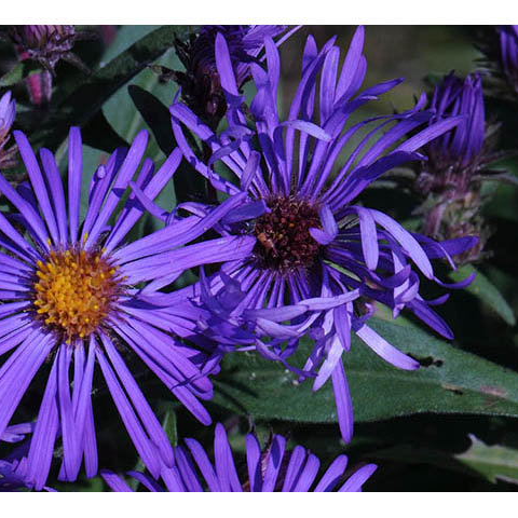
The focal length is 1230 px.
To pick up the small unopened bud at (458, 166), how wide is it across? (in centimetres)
1.2 cm
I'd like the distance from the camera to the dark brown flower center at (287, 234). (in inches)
5.0 in
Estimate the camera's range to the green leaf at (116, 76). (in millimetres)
140 mm
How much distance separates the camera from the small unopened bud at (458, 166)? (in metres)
0.146 m
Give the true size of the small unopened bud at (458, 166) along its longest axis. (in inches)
0.8 in
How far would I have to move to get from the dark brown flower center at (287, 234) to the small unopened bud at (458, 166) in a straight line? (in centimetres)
3.1 cm
